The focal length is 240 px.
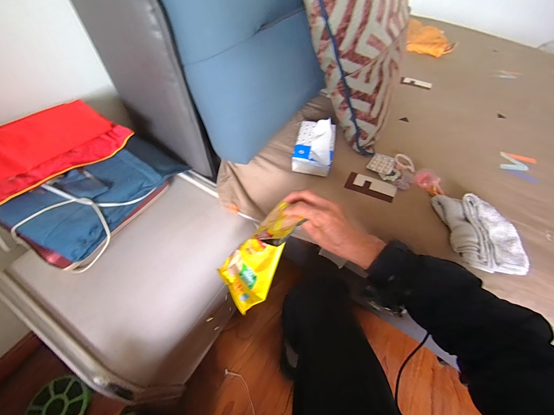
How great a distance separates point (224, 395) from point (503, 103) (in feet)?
5.12

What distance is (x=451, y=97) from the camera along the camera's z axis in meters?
1.00

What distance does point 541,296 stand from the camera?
0.47m

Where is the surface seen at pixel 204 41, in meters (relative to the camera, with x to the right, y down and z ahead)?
(-0.133, -0.306, 0.448)

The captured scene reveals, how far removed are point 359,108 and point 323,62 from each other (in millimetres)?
134

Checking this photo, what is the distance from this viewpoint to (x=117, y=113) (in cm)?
65.0

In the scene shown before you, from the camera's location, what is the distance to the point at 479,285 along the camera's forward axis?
13.44 inches

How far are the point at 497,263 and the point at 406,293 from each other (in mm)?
255

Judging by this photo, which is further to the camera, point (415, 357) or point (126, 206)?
point (415, 357)

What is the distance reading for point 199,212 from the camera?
61.3 centimetres

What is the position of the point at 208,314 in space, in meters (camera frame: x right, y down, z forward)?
(-0.173, 0.268, 0.608)

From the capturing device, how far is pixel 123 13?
1.386ft

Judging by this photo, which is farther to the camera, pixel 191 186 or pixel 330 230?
pixel 191 186

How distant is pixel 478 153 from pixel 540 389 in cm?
57.7

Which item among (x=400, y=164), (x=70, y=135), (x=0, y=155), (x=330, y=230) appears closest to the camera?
(x=330, y=230)

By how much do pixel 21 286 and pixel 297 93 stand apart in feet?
2.35

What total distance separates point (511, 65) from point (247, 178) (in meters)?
1.25

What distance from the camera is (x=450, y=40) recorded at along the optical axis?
104.1 centimetres

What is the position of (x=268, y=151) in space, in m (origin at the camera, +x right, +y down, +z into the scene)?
(-0.022, -0.149, 0.644)

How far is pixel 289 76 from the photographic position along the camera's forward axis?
0.55 metres

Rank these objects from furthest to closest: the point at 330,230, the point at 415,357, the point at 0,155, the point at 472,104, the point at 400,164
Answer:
the point at 472,104 → the point at 415,357 → the point at 400,164 → the point at 0,155 → the point at 330,230

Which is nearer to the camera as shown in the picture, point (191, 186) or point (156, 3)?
point (156, 3)

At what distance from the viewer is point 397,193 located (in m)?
0.57
